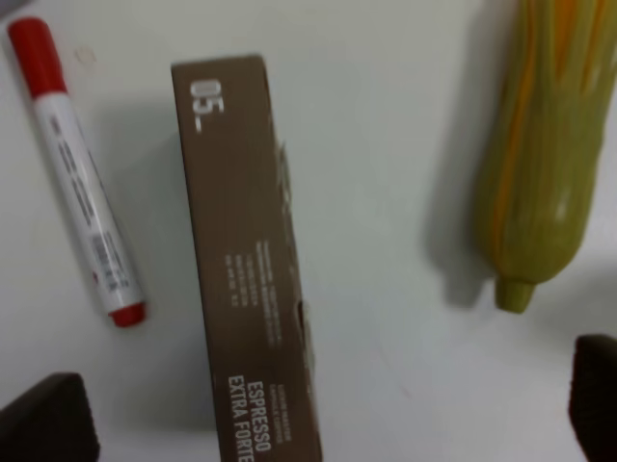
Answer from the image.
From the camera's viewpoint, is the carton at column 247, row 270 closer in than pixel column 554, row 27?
Yes

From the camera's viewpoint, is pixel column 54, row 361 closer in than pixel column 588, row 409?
No

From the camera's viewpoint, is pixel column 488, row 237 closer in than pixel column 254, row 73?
No

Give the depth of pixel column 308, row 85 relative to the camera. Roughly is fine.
28 cm

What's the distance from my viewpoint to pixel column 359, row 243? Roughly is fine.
27 cm

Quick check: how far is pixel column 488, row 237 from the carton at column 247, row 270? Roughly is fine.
12 cm

